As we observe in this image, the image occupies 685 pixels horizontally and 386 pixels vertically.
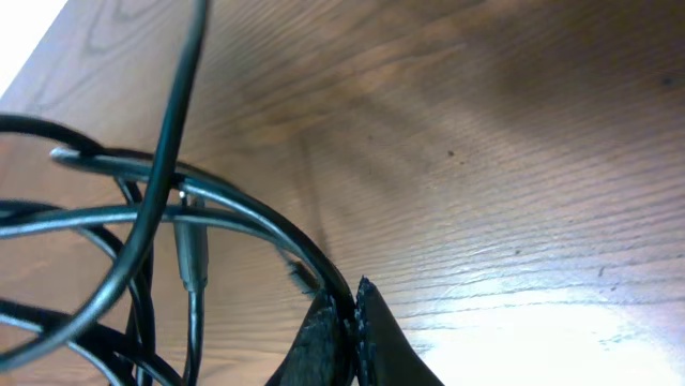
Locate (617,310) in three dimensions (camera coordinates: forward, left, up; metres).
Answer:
(0.178, -0.144, -0.062)

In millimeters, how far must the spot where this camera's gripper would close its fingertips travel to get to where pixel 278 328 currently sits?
229

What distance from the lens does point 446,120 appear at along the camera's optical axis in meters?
0.222

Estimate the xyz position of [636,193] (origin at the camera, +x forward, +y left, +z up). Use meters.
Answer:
(0.173, -0.150, -0.001)

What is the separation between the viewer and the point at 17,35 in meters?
0.548

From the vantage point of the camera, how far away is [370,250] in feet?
0.828

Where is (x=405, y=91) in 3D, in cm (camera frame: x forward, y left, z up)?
(23.6, -4.5, 6.8)

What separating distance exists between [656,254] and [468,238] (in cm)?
8.9

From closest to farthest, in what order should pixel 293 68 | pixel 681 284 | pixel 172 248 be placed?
pixel 681 284, pixel 293 68, pixel 172 248

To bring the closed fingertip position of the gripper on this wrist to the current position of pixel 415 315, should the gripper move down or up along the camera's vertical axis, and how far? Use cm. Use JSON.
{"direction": "down", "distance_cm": 5.0}

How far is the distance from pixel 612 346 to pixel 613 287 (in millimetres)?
31

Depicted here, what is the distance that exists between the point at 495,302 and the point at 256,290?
20.0 cm

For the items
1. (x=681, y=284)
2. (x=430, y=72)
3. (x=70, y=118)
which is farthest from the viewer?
(x=70, y=118)

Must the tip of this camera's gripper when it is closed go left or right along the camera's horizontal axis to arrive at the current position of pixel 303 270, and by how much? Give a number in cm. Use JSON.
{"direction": "left", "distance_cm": 2.9}

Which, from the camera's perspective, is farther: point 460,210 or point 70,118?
point 70,118

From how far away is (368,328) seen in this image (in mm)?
69

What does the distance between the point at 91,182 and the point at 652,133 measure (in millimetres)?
585

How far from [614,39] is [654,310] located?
0.138 m

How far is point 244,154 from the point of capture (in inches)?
12.52

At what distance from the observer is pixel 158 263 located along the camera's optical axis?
0.396m

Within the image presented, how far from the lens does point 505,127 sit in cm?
20.4

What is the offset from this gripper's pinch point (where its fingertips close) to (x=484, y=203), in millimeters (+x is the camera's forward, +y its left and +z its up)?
(117, -89, 28)

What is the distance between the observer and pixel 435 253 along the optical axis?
0.747 feet

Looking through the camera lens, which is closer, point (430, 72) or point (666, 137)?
point (666, 137)

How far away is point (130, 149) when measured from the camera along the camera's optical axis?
406mm

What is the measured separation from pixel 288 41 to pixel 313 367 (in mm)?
278

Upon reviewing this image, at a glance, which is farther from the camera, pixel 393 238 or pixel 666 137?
pixel 393 238
